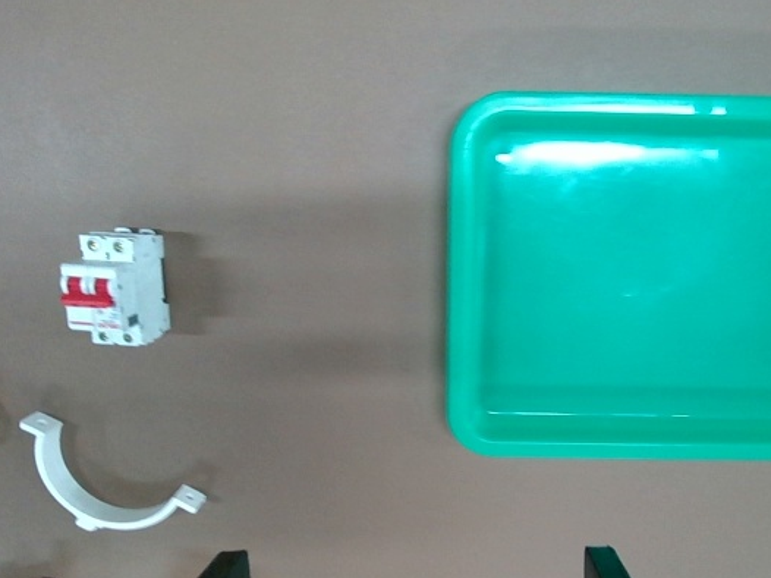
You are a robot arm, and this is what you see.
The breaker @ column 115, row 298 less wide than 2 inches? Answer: no
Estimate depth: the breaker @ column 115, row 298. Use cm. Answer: 37.2 centimetres
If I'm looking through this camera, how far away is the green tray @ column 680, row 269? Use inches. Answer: 16.7 inches
